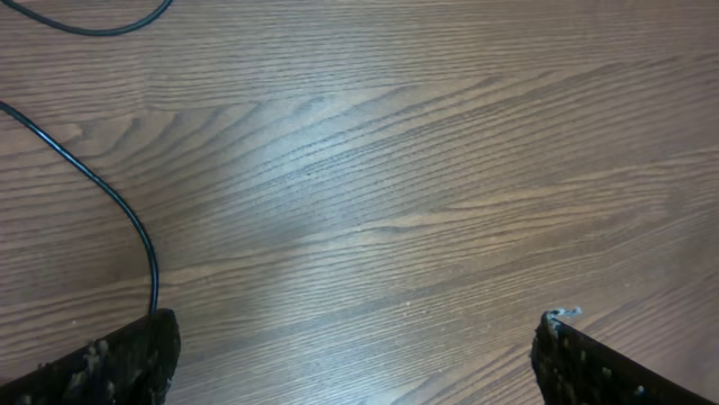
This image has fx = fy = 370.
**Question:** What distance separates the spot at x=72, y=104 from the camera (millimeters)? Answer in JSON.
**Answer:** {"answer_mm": 266}

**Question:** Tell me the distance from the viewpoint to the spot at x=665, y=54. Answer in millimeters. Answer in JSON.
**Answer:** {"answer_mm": 443}

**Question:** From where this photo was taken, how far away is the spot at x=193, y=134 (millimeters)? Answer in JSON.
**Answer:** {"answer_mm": 291}

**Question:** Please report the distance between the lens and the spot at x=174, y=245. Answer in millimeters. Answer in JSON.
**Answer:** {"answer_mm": 290}

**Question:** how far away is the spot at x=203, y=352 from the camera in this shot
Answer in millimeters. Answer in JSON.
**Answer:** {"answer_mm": 300}

